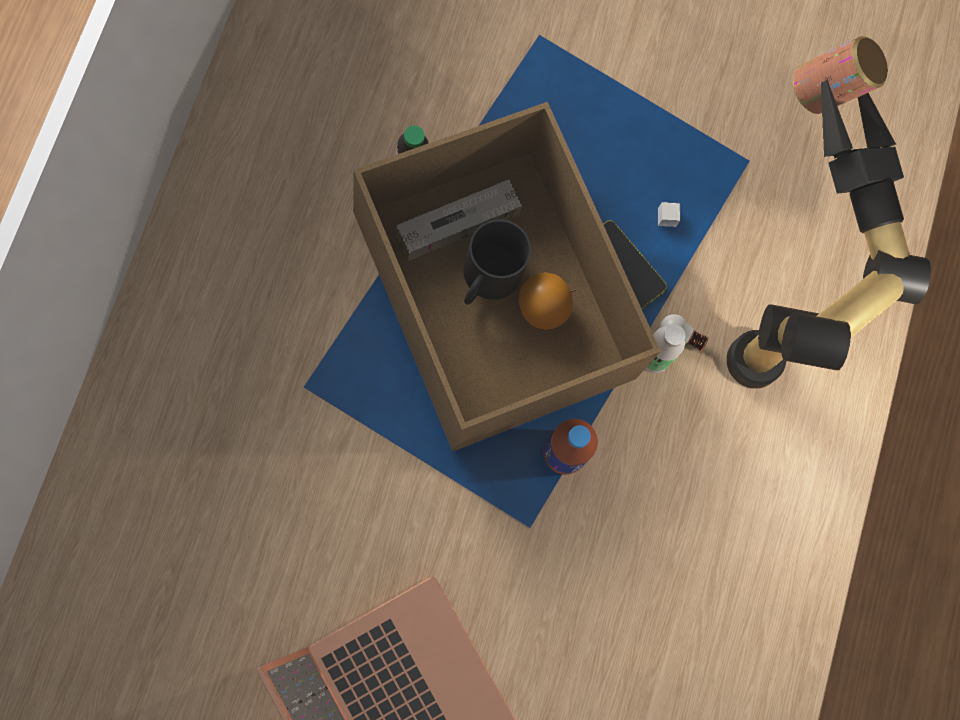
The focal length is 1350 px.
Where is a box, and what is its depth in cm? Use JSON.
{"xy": [457, 219], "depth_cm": 202.8}
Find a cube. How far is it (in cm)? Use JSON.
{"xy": [669, 214], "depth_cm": 207.9}
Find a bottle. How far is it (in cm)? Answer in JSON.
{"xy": [667, 347], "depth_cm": 193.8}
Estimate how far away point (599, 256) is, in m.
1.959
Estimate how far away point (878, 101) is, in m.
2.194
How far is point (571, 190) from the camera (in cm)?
197.1
